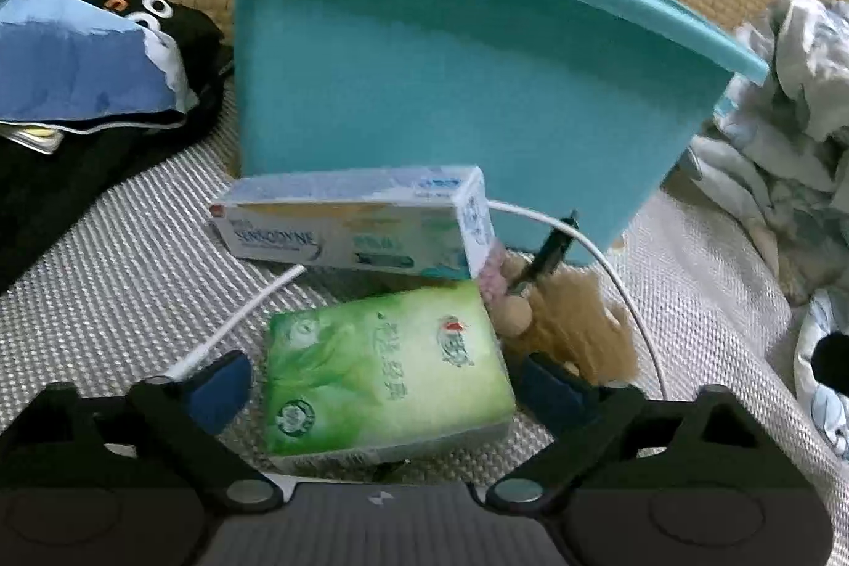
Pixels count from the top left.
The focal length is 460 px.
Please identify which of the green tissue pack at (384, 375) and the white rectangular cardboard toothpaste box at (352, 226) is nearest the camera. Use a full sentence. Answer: Looking at the green tissue pack at (384, 375) and the white rectangular cardboard toothpaste box at (352, 226), what sits nearer the lens is the green tissue pack.
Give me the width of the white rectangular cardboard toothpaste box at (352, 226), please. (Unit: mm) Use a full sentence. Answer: In reality, the white rectangular cardboard toothpaste box at (352, 226) is 37 millimetres wide.
